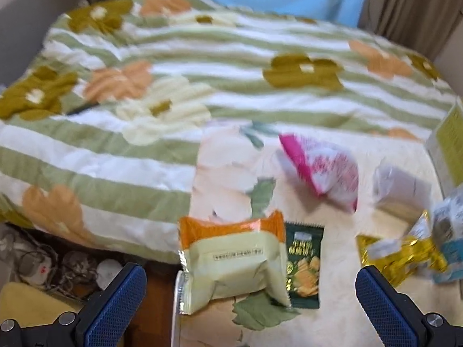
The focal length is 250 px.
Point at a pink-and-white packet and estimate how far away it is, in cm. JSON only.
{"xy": [323, 168], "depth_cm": 29.7}
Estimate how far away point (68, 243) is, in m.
0.891
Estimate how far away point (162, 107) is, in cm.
69.9
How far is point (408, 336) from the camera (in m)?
0.061
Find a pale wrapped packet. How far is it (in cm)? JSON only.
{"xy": [400, 189], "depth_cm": 33.0}
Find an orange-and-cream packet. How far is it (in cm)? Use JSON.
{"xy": [232, 263], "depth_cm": 24.0}
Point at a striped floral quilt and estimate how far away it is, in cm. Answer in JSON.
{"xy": [171, 110], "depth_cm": 69.7}
